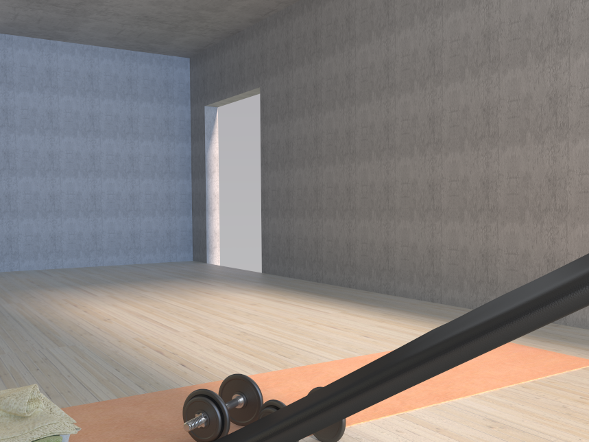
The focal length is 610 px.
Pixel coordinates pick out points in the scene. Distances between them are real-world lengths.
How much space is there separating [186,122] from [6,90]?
7.44ft

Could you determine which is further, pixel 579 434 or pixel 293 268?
pixel 293 268

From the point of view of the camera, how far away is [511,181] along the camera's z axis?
4.05 meters

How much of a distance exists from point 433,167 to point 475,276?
35.1 inches

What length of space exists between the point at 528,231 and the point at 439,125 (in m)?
1.07

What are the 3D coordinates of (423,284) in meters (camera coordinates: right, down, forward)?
(1.00, 0.49, 4.73)

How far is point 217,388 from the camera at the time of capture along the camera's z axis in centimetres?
244

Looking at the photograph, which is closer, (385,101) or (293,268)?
(385,101)

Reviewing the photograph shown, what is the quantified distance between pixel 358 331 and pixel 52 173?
17.0 feet

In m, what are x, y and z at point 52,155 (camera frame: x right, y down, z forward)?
(-2.94, -0.80, 7.33)

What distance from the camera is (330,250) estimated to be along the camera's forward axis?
5722 millimetres

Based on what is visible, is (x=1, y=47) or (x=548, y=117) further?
(x=1, y=47)

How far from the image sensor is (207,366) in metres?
2.80

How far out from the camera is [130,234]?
25.8 feet

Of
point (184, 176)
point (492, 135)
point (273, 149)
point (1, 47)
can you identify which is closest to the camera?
point (492, 135)

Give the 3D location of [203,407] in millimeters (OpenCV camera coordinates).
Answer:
(-274, 563, 1818)

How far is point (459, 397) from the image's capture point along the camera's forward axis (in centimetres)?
234

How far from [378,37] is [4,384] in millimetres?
3920

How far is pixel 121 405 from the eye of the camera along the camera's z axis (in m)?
2.24

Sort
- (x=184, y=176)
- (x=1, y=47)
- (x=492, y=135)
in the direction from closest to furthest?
1. (x=492, y=135)
2. (x=1, y=47)
3. (x=184, y=176)

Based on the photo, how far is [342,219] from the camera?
5.56 m

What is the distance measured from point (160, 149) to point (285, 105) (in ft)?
8.07

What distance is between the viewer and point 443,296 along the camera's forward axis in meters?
4.55
